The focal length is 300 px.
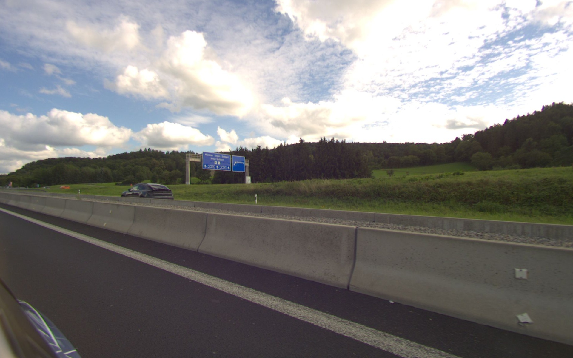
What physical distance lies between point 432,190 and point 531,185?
5.69 meters

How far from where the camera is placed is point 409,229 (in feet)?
17.5

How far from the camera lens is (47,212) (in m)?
14.7

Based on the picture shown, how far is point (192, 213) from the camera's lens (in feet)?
28.6

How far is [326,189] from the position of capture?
28015mm

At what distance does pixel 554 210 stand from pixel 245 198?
84.0 feet

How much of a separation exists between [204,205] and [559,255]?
9.57m

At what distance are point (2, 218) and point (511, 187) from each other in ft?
93.8

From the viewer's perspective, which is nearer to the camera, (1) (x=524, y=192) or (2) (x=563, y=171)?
(1) (x=524, y=192)

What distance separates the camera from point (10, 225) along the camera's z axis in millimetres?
11403

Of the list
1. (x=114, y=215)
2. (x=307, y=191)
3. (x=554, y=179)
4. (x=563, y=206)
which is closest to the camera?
(x=114, y=215)

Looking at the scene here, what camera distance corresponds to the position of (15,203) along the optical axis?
20.8 metres

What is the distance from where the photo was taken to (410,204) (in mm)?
21870

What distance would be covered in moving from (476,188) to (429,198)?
3014 mm

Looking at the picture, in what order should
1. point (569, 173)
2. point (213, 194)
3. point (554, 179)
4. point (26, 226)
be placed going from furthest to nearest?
point (213, 194) → point (569, 173) → point (554, 179) → point (26, 226)

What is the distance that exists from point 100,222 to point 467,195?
21539 millimetres

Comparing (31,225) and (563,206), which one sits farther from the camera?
(563,206)

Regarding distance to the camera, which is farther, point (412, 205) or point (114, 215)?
point (412, 205)

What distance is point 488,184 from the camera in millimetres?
20529

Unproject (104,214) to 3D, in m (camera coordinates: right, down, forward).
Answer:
(-6.05, 1.20, 10.15)

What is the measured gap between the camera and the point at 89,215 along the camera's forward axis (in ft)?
36.4

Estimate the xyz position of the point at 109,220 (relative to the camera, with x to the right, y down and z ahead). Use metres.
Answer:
(-5.65, 1.35, 9.73)

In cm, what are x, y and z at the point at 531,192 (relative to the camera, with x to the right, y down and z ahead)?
(1552, 88, 1853)
